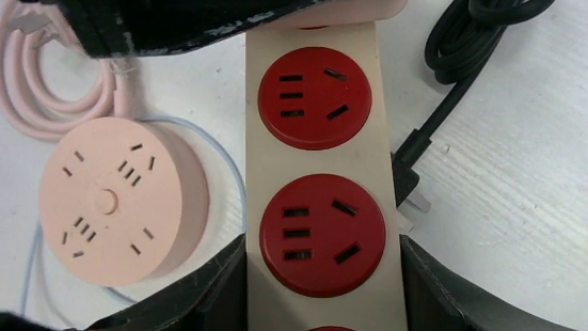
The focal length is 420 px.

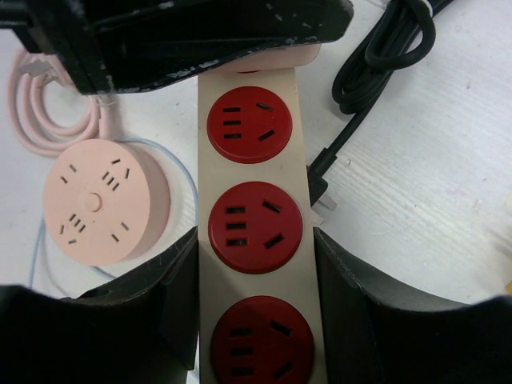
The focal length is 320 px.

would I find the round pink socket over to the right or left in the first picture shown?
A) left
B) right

A

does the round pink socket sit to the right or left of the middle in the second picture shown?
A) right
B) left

B

